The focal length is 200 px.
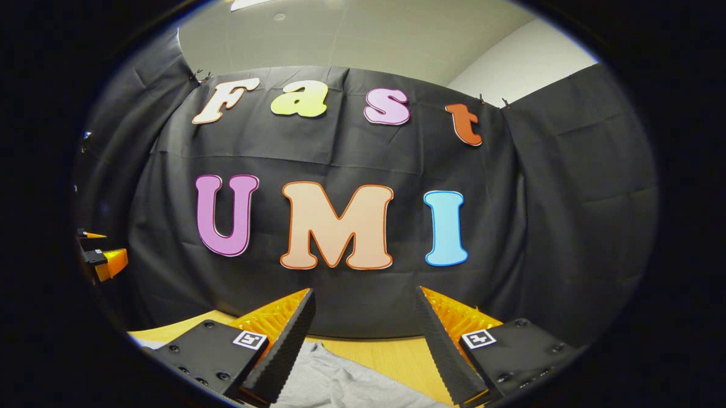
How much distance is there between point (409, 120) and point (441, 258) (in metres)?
0.70

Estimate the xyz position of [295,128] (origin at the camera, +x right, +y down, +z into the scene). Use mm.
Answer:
(-265, -340, 694)

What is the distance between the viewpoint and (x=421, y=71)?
2532 mm

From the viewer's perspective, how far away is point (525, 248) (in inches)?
27.63

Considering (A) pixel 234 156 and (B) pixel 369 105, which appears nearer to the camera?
(A) pixel 234 156

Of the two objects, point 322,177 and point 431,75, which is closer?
point 322,177

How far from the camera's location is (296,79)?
0.75 meters

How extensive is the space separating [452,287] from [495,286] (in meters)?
0.26

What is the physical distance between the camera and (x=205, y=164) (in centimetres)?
57.4

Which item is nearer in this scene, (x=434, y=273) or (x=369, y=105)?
(x=434, y=273)

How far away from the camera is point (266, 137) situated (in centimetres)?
65.4

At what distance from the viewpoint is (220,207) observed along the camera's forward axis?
1.841 ft

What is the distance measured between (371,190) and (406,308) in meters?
0.49

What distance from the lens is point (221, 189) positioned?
0.57 m

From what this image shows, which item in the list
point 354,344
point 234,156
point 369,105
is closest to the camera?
point 354,344

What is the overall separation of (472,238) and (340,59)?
3.09m

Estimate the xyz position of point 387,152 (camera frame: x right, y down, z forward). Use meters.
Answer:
(0.099, -0.235, 0.764)

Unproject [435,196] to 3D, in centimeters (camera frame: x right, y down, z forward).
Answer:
(28.6, -3.6, 73.9)

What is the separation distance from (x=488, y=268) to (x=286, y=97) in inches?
47.79

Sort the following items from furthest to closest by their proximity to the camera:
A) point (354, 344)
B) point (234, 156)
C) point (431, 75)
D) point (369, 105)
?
1. point (431, 75)
2. point (369, 105)
3. point (234, 156)
4. point (354, 344)

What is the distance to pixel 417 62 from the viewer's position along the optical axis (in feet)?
7.48

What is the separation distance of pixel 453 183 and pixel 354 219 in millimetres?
458

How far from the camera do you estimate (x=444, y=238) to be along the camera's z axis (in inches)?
27.05
